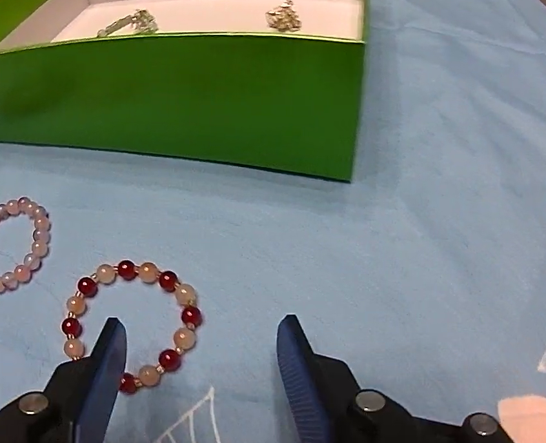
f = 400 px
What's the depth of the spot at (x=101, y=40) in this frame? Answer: approx. 5.4in
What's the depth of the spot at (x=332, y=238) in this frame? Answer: approx. 6.5in
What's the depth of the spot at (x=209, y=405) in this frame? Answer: approx. 5.1in
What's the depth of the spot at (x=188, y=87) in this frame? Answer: approx. 6.0in
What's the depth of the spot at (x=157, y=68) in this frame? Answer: approx. 5.8in
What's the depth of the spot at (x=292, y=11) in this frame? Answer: approx. 10.4in
